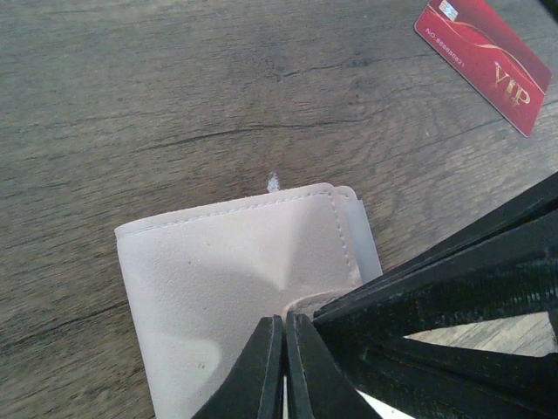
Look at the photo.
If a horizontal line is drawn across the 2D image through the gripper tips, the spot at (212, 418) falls below it.
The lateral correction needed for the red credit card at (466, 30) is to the right.
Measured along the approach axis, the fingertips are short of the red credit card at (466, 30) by 13.0 centimetres.
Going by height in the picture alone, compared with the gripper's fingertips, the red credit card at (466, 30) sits higher.
